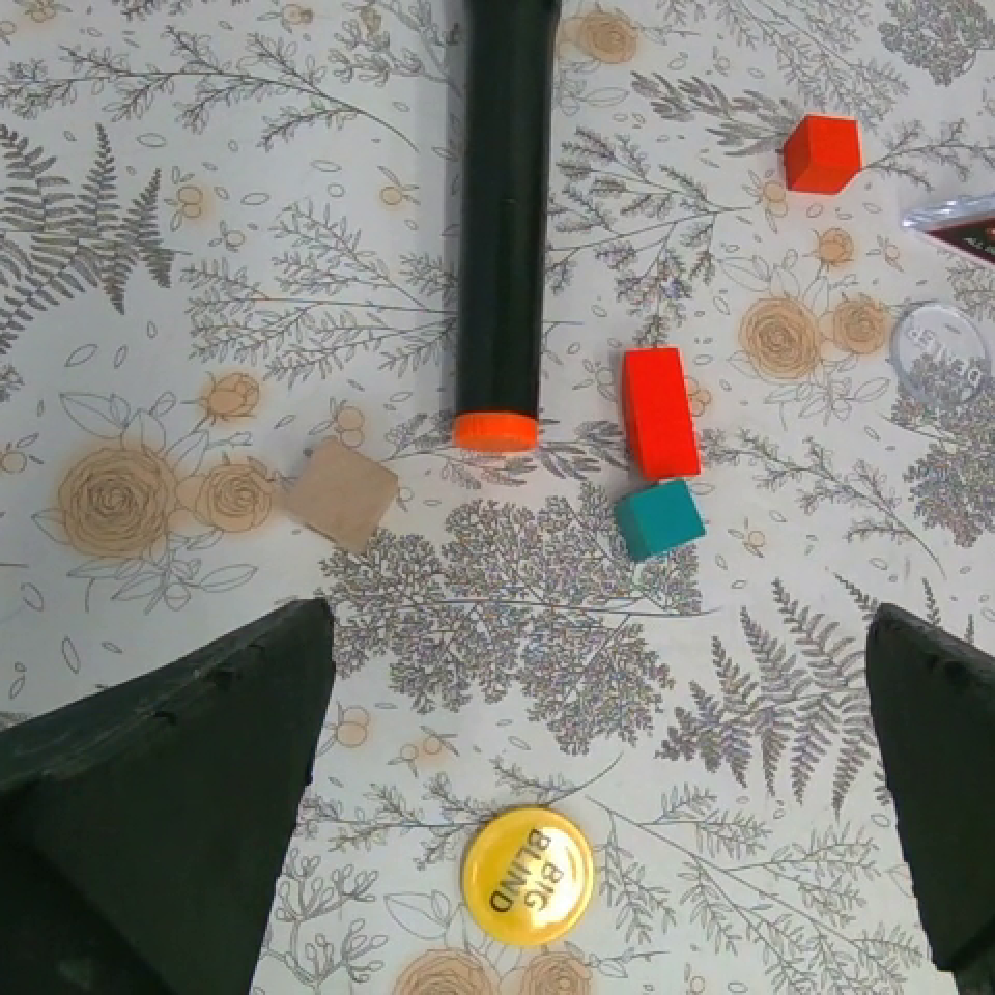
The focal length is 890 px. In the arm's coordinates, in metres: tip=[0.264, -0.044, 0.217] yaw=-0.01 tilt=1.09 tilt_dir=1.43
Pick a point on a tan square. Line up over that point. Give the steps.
Tan square: at (347, 488)
Going straight down, the gripper lands at: (470, 660)
Gap right in the picture ≈ -0.049 m
Gap up in the picture ≈ 0.060 m
Picture right, in the arm's axes = (cos(yaw), sin(yaw)) = (cos(-0.01), sin(-0.01)) = (1.000, -0.010)
Picture up, in the arm's axes = (-sin(yaw), cos(yaw)) = (0.010, 1.000)
Move = gap right × picture right + gap up × picture up = -0.049 × (1.000, -0.010) + 0.060 × (0.010, 1.000) = (-0.048, 0.060) m
Goal = tip + move = (0.264, -0.044) + (-0.048, 0.060) = (0.216, 0.016) m
Distance to move = √((-0.048)² + 0.060²) = 0.077 m
Lined up before the move (within 0.02 m)? 0.077 ≥ 0.02, so no
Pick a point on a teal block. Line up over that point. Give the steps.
Teal block: at (658, 513)
Going straight down, the gripper lands at: (470, 660)
Gap right in the picture ≈ 0.068 m
Gap up in the picture ≈ 0.057 m
Picture right, in the arm's axes = (cos(yaw), sin(yaw)) = (cos(-0.01), sin(-0.01)) = (1.000, -0.010)
Picture up, in the arm's axes = (-sin(yaw), cos(yaw)) = (0.010, 1.000)
Move = gap right × picture right + gap up × picture up = 0.068 × (1.000, -0.010) + 0.057 × (0.010, 1.000) = (0.069, 0.056) m
Goal = tip + move = (0.264, -0.044) + (0.069, 0.056) = (0.333, 0.012) m
Distance to move = √(0.069² + 0.056²) = 0.089 m
Lined up before the move (within 0.02 m)? 0.089 ≥ 0.02, so no
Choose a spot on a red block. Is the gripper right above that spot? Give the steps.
Red block: at (654, 382)
Going straight down, the gripper lands at: (470, 660)
Gap right in the picture ≈ 0.069 m
Gap up in the picture ≈ 0.113 m
Picture right, in the arm's axes = (cos(yaw), sin(yaw)) = (cos(-0.01), sin(-0.01)) = (1.000, -0.010)
Picture up, in the arm's axes = (-sin(yaw), cos(yaw)) = (0.010, 1.000)
Move = gap right × picture right + gap up × picture up = 0.069 × (1.000, -0.010) + 0.113 × (0.010, 1.000) = (0.070, 0.112) m
Goal = tip + move = (0.264, -0.044) + (0.070, 0.112) = (0.334, 0.068) m
Distance to move = √(0.070² + 0.112²) = 0.132 m
Lined up (within 0.02 m)? 0.132 ≥ 0.02, so no
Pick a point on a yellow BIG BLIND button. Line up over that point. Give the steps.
Yellow BIG BLIND button: at (531, 861)
Going straight down, the gripper lands at: (470, 660)
Gap right in the picture ≈ 0.025 m
Gap up in the picture ≈ -0.075 m
Picture right, in the arm's axes = (cos(yaw), sin(yaw)) = (cos(-0.01), sin(-0.01)) = (1.000, -0.010)
Picture up, in the arm's axes = (-sin(yaw), cos(yaw)) = (0.010, 1.000)
Move = gap right × picture right + gap up × picture up = 0.025 × (1.000, -0.010) + (-0.075) × (0.010, 1.000) = (0.024, -0.075) m
Goal = tip + move = (0.264, -0.044) + (0.024, -0.075) = (0.288, -0.119) m
Distance to move = √(0.024² + (-0.075)²) = 0.079 m
Lined up before the move (within 0.02 m)? 0.079 ≥ 0.02, so no
